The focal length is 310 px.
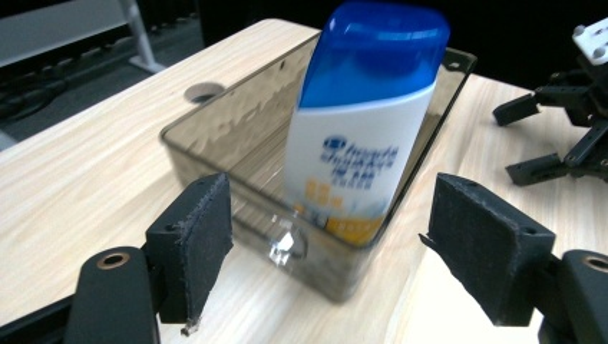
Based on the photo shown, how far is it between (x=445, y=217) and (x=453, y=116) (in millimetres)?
322

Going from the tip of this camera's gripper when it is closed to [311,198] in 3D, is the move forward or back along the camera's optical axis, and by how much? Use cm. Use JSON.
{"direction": "forward", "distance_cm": 4.4}

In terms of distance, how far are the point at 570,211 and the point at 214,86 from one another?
397mm

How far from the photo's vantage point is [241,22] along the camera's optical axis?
157.9 centimetres

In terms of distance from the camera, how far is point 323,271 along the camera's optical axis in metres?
0.19

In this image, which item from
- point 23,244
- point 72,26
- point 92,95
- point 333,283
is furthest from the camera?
point 92,95

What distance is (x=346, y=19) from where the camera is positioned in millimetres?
111

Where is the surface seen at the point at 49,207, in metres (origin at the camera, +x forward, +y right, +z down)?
(0.252, -0.208, 0.028)

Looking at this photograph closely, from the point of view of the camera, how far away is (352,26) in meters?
0.11

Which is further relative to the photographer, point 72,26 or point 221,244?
point 72,26

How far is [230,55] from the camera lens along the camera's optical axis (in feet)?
1.47

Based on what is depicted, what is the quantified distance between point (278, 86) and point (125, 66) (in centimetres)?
178.5

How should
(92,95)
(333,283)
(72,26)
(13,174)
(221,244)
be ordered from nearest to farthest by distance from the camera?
(221,244) → (333,283) → (13,174) → (72,26) → (92,95)

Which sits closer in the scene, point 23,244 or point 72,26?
point 23,244

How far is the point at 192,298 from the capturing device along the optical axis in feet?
0.23

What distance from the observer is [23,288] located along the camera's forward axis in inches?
8.12

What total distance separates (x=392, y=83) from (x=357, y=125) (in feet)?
0.07

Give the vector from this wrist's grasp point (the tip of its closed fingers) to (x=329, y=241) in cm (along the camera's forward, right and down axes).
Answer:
(4.9, 0.3, 2.9)

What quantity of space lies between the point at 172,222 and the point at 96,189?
247mm

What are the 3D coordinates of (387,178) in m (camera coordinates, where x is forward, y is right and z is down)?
(0.144, 0.039, 0.003)

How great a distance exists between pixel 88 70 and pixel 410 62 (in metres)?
2.04

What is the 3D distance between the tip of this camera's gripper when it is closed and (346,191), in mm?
34

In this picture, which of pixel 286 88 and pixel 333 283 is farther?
pixel 286 88

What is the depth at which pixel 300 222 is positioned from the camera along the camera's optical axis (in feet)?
0.55

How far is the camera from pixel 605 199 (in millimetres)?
287

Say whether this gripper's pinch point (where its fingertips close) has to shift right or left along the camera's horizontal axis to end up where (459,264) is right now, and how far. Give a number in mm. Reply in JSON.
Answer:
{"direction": "right", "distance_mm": 34}

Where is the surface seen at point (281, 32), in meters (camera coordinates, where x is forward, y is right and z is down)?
(0.511, -0.037, -0.231)
